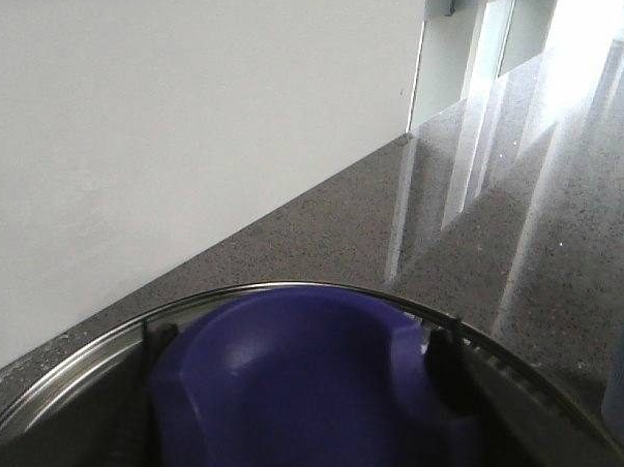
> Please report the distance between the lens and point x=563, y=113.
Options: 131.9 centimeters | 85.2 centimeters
85.2 centimeters
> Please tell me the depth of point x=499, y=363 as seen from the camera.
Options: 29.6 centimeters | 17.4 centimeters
17.4 centimeters
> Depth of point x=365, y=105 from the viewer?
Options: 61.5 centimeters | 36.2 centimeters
61.5 centimeters
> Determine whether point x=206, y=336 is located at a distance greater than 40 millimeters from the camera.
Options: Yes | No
Yes
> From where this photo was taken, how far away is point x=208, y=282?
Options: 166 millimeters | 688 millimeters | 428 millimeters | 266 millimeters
428 millimeters
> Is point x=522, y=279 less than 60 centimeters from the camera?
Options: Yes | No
Yes
